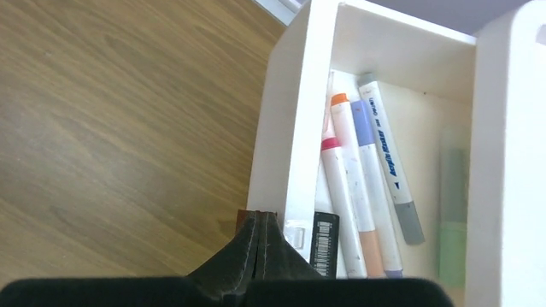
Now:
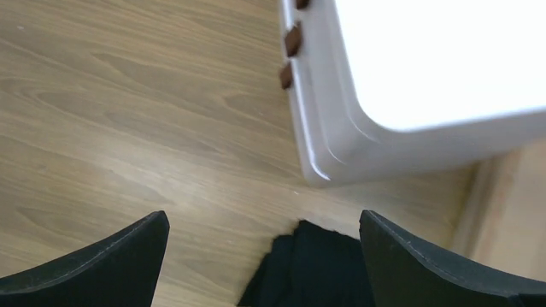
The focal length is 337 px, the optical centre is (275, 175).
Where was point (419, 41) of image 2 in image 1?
out of view
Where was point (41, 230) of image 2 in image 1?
out of view
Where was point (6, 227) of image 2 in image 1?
out of view
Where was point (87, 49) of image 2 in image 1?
[45, 105]
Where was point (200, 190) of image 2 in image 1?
out of view
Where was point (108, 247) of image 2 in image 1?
on the gripper
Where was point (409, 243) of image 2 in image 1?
on the gripper
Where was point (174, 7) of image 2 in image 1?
[184, 83]
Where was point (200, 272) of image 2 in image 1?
out of view
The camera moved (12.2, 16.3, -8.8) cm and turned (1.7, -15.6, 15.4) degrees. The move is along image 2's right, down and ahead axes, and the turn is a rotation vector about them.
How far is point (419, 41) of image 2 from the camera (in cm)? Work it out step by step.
In image 1: out of view, so can't triangulate
Depth by eye ≈ 19.5 cm
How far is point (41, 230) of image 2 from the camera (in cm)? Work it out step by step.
In image 1: out of view, so can't triangulate
Depth by eye ≈ 41.1 cm
